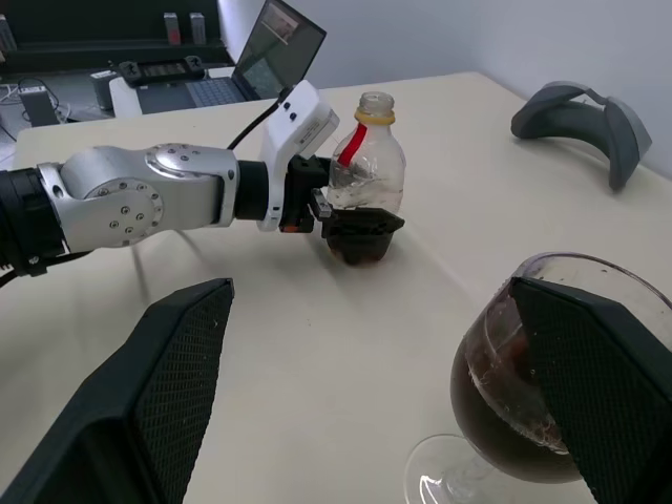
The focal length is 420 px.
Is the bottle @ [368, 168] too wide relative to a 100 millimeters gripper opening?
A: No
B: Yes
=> A
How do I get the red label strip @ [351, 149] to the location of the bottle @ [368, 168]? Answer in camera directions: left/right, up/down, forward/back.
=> Right by 14 millimeters, down by 14 millimeters, forward by 4 millimeters
